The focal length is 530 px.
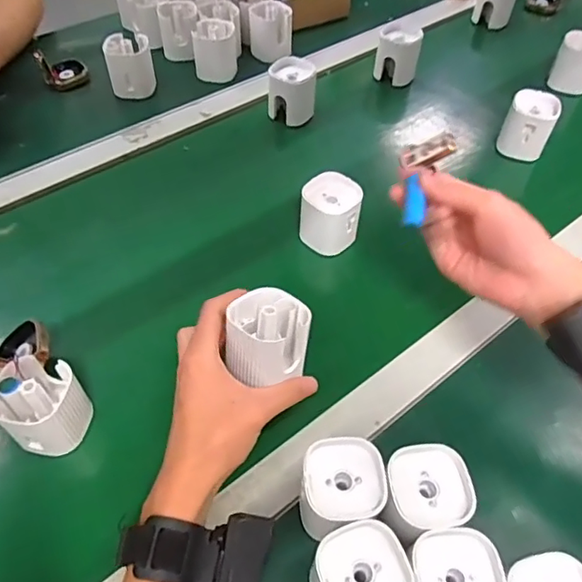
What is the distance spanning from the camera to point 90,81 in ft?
2.473

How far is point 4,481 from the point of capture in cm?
42.2

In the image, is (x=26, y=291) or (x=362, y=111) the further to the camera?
(x=362, y=111)

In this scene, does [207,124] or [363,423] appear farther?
[207,124]

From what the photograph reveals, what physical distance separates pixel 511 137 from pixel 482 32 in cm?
35.0

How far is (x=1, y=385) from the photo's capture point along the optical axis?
1.301 feet

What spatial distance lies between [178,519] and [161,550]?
20 mm

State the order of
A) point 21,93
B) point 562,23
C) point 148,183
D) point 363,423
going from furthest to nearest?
point 562,23
point 21,93
point 148,183
point 363,423

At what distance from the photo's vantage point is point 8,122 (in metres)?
0.701

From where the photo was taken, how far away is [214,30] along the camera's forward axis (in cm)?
73.0

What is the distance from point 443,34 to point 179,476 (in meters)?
0.872

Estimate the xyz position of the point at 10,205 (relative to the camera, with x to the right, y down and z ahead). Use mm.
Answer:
(-330, -100, 626)

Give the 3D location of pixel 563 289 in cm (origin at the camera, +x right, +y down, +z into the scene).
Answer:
(18.4, -0.1, 35.9)

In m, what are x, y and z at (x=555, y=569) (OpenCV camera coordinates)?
(0.164, 0.173, 0.330)

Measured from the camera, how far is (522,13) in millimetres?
946

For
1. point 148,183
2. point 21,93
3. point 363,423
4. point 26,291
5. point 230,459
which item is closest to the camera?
point 230,459

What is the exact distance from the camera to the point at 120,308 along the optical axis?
65.4 cm

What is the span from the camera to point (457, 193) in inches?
15.42

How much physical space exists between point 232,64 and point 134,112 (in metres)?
0.159

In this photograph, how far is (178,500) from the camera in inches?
13.10

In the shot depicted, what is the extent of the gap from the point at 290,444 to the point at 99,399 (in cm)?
28.9

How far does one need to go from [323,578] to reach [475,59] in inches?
34.44

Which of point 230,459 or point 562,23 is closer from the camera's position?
point 230,459
